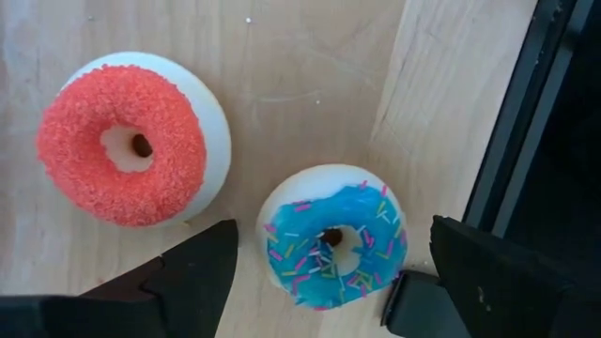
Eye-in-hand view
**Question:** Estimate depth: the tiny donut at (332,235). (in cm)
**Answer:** 10.3 centimetres

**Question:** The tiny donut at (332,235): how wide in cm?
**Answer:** 4.7 centimetres

